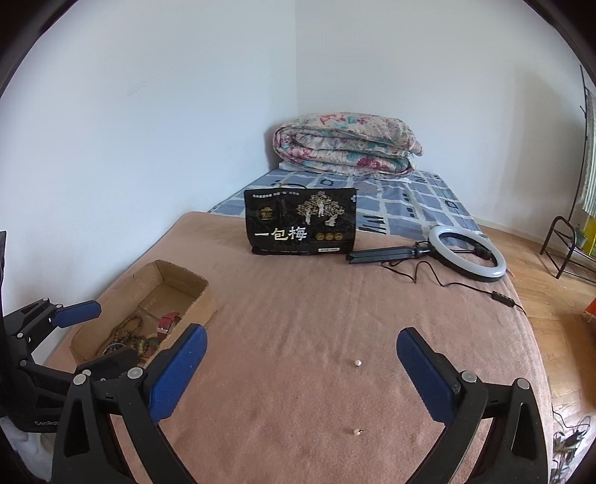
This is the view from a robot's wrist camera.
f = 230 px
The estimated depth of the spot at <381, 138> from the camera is 0.914 m.
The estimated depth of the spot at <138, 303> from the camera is 0.367 m.
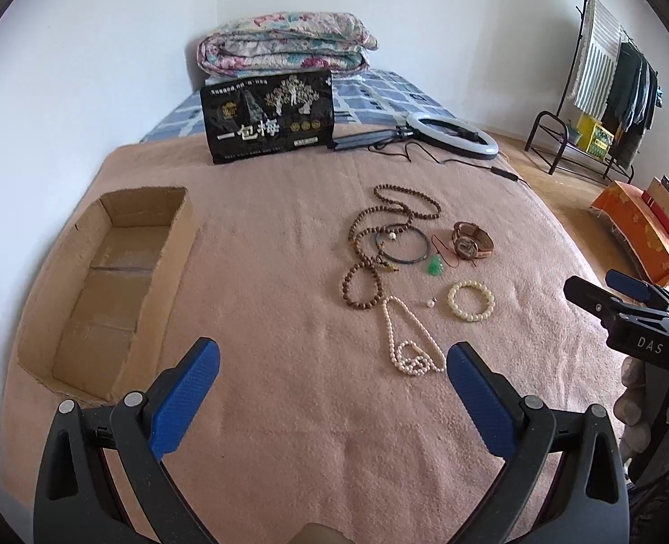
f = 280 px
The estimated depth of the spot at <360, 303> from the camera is 0.274 m.
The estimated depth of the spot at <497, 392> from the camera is 0.072 m.
